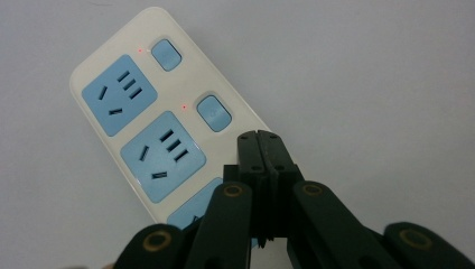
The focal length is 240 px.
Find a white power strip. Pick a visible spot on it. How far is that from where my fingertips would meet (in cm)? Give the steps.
Where the fingertips would meet: at (258, 150), depth ≈ 11.4 cm
White power strip: at (161, 122), depth ≈ 12.1 cm
Ahead = object depth - fingertip depth = 12.1 - 11.4 = 0.7 cm
Right of the fingertips ≈ -4.7 cm
Down from the fingertips ≈ -1.3 cm
Distance = √(ahead² + right² + down²) = √(0.7² + (-4.7)² + (-1.3)²) = 4.9 cm
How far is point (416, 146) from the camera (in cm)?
12.9
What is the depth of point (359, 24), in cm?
14.4
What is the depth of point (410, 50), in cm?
13.7
